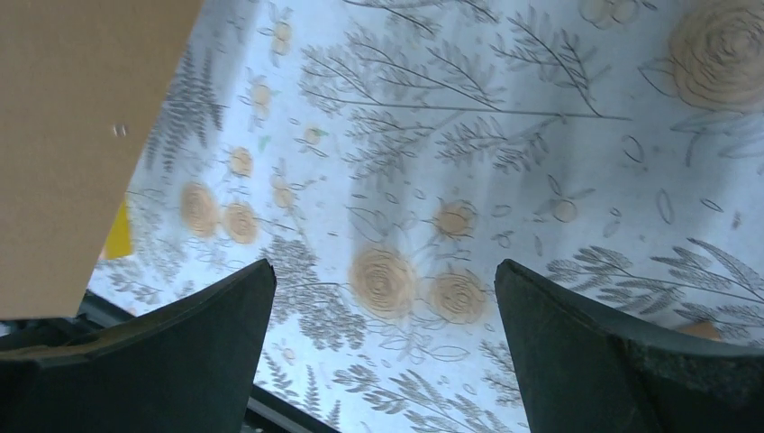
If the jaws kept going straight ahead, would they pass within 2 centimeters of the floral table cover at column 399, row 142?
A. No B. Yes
B
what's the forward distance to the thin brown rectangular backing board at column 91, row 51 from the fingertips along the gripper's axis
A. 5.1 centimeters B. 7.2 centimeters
B
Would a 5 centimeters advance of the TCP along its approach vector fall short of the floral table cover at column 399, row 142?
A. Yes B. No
A
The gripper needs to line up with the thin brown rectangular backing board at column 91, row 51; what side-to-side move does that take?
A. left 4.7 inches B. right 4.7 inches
A
